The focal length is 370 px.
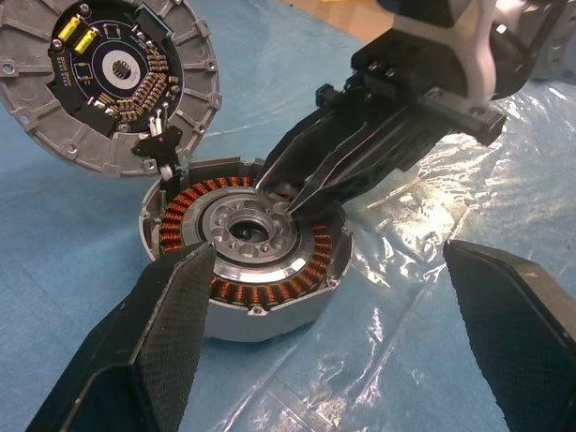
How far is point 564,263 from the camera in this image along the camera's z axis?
262 millimetres

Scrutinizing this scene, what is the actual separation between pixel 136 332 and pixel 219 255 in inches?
3.50

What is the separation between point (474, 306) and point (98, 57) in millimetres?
161

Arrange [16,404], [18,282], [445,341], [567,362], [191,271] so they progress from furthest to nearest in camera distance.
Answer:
[445,341]
[18,282]
[16,404]
[191,271]
[567,362]

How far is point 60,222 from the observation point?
0.593 feet

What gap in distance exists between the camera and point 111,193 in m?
0.200

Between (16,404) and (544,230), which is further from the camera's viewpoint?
(544,230)

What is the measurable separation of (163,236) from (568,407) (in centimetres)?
13.8

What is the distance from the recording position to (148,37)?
0.523 feet

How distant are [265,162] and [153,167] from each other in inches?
2.11

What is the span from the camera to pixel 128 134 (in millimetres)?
157

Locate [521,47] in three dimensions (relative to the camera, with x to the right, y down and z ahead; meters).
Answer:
(0.117, -0.085, 0.183)

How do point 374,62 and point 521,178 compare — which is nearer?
point 374,62

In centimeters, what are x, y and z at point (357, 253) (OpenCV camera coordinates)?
(4.2, 2.2, 21.9)

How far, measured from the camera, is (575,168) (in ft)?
1.280

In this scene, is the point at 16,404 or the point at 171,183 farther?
the point at 171,183

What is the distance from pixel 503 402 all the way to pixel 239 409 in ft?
0.324

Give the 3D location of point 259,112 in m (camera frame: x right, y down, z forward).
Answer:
(-0.023, -0.085, 0.308)

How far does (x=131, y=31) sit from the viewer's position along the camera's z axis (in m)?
0.155

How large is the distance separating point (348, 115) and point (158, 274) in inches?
5.40

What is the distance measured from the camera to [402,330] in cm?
18.7

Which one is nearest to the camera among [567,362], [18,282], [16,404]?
[567,362]

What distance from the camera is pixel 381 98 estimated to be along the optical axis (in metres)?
0.173
